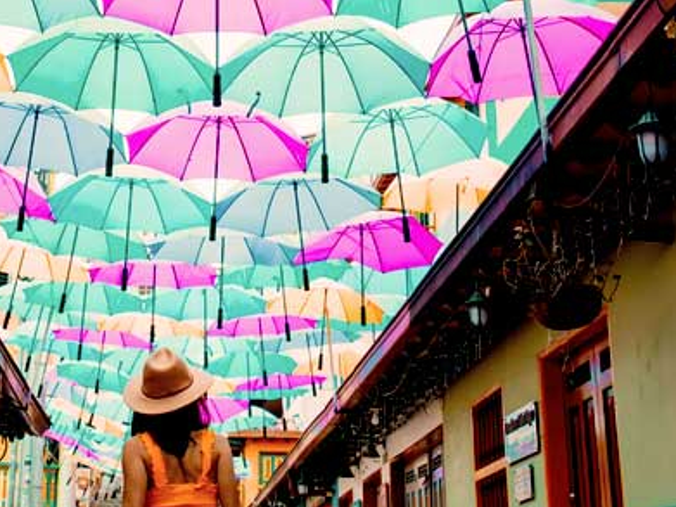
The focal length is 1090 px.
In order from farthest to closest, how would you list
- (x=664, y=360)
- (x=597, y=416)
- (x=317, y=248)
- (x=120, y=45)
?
(x=317, y=248) → (x=120, y=45) → (x=597, y=416) → (x=664, y=360)

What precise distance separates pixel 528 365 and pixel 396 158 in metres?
2.35

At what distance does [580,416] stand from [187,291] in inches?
337

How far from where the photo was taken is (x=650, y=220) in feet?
19.8

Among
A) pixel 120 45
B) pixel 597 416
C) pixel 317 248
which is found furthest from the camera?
pixel 317 248

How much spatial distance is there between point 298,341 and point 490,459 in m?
7.03

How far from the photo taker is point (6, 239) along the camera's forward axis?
11775mm

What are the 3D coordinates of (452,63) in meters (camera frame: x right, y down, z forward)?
(0.79, -1.34, 7.91)

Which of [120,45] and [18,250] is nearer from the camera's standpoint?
[120,45]

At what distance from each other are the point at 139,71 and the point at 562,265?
4.29 meters

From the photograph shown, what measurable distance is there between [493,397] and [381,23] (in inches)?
133

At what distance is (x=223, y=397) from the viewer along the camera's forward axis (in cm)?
2075

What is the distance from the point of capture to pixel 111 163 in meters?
8.70

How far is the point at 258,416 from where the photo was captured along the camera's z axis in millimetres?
23263

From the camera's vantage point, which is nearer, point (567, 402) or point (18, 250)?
point (567, 402)

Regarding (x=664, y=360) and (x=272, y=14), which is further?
(x=272, y=14)

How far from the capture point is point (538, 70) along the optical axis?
7102 millimetres

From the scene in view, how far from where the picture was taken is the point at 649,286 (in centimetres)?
636

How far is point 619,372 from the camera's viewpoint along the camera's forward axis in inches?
264

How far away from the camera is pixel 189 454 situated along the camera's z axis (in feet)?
14.0

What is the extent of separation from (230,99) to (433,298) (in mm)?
2335

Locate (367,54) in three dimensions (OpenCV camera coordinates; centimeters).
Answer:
(22, -156, 875)

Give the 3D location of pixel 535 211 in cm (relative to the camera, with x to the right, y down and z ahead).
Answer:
(109, -23, 628)
